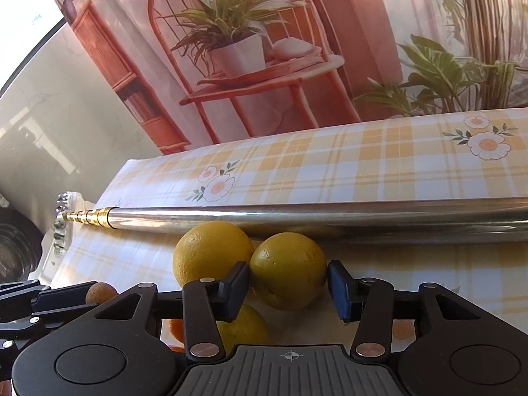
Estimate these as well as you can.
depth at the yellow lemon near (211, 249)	16.9 cm
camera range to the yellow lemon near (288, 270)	12.8 cm
